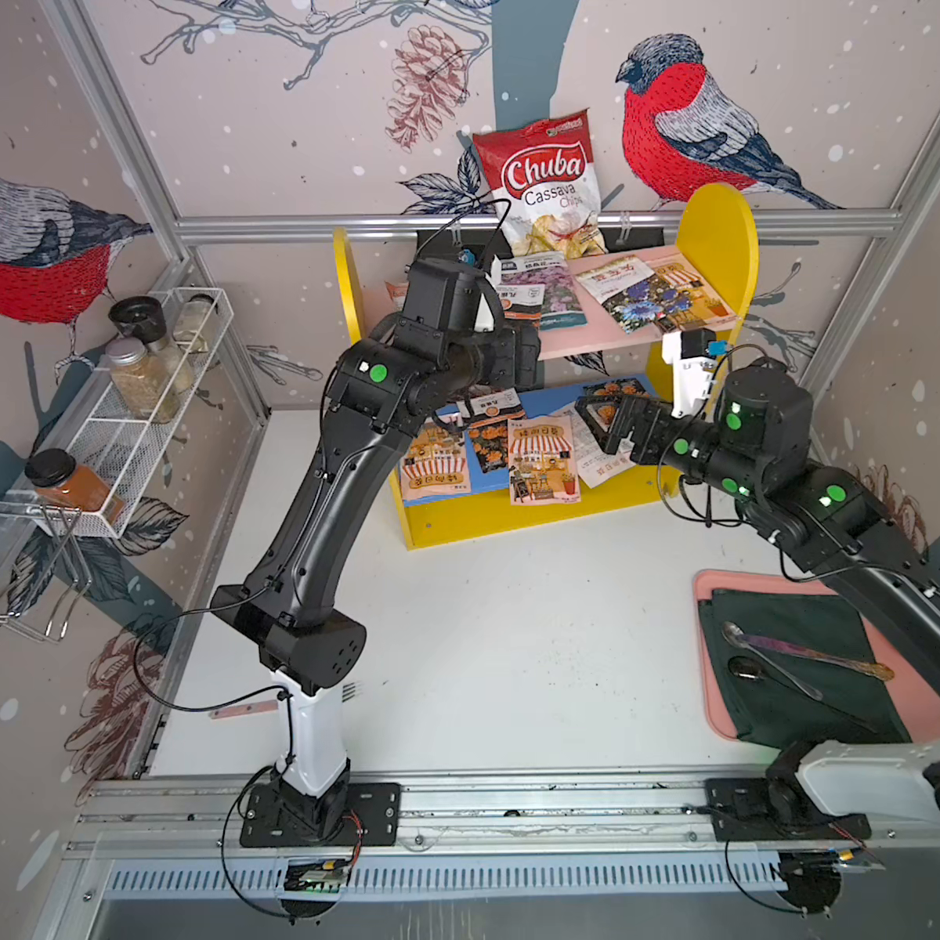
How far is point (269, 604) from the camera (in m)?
0.459
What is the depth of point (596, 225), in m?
0.892
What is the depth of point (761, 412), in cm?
47.8
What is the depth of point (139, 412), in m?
0.758
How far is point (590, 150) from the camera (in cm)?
86.8
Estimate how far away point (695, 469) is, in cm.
56.2
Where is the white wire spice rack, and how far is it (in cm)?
(88, 475), 64.0 cm
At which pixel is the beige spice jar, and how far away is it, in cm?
(142, 388), 73.4 cm
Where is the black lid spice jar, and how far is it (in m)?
(142, 318), 0.741 m
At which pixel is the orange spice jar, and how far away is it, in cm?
(90, 492), 64.2 cm
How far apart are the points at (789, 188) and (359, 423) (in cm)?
86.4
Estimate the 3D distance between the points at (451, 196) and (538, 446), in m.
0.442
